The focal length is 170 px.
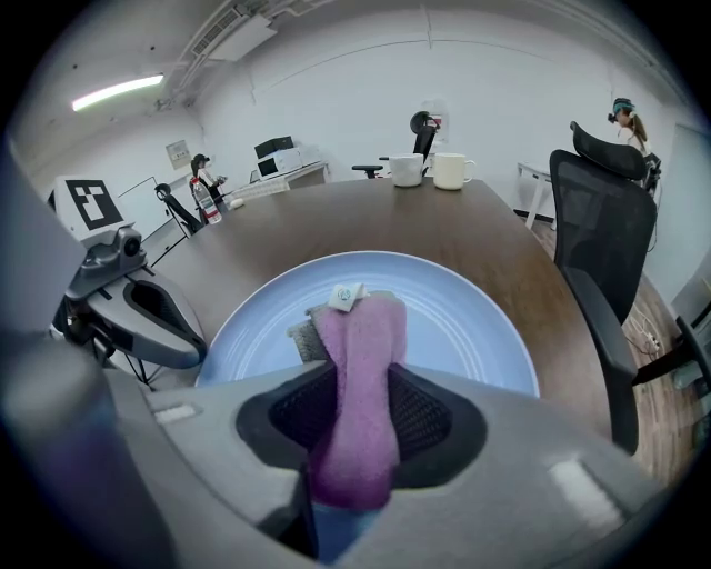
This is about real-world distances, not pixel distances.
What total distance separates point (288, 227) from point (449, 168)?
1.460ft

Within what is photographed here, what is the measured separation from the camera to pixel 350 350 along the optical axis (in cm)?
10.4

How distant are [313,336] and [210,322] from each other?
0.196 metres

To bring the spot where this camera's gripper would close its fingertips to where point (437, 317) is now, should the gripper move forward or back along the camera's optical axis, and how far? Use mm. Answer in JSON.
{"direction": "forward", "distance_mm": 35}

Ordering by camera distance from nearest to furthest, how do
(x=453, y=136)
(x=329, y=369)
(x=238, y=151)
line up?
(x=329, y=369) < (x=453, y=136) < (x=238, y=151)

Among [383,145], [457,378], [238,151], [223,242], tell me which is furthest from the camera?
[238,151]

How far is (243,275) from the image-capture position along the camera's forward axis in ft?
0.857

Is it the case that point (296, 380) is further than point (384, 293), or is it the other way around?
point (384, 293)

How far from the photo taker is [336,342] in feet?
0.360

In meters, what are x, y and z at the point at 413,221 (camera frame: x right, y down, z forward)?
(0.103, -0.111, 0.293)

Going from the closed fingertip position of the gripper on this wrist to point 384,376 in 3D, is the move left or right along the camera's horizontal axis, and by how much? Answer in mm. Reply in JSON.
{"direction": "right", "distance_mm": 23}

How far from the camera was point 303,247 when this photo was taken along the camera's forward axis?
288 millimetres

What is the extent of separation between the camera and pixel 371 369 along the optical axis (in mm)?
95

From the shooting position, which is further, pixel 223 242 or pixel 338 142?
pixel 338 142

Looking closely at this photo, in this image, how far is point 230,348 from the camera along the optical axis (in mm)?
131

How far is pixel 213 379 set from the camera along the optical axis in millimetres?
106

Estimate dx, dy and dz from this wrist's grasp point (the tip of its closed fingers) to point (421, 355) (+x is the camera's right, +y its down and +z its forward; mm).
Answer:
(59, 7, 19)

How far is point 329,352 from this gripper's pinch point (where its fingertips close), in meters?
0.013

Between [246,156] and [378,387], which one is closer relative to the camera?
[378,387]

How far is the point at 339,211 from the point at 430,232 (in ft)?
0.735

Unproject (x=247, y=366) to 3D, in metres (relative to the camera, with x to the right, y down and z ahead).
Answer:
(-0.102, 0.078, 0.128)

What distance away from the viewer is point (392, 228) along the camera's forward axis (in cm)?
28.7

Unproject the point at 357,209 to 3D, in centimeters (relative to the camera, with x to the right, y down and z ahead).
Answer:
(-0.2, -16.9, 37.6)

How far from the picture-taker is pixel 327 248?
0.272 metres

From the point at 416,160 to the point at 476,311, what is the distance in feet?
1.520

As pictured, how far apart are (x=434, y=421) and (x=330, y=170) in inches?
115.67

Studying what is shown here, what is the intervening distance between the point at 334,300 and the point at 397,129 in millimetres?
2569
